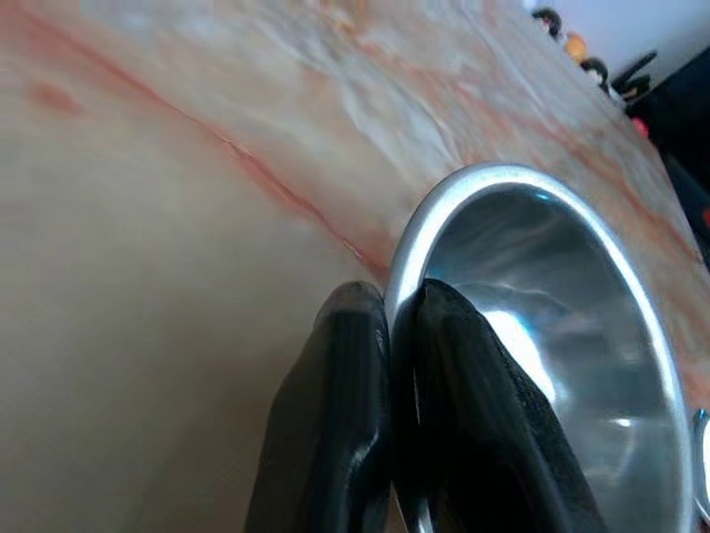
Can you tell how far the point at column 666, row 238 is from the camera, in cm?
47.7
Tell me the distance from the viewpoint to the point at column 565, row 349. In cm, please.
16.0
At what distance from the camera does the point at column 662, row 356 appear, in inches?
5.8
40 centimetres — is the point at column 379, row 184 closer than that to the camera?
Yes.
